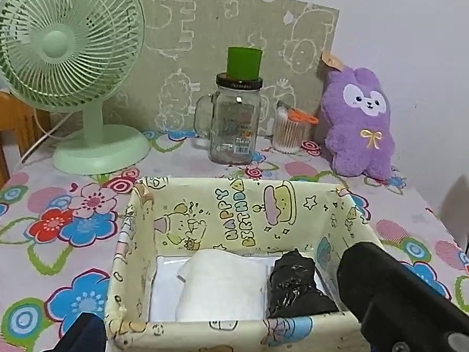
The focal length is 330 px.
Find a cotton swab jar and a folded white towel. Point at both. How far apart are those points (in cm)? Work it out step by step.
Cotton swab jar: at (289, 126), depth ~ 54.9 cm
Folded white towel: at (221, 296), depth ~ 26.2 cm
Difference in the image plane ~ 25.2 cm
Depth difference = 54.9 - 26.2 = 28.7 cm
Distance = sqrt(difference in the image plane**2 + depth difference**2) = sqrt(25.2**2 + 28.7**2) = 38.2 cm
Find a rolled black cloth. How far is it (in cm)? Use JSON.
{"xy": [295, 288], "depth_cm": 27.1}
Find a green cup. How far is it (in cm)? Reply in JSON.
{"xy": [244, 64], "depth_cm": 43.8}
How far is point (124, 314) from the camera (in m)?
0.165
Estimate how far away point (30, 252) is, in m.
0.316
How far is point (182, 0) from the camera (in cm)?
47.2
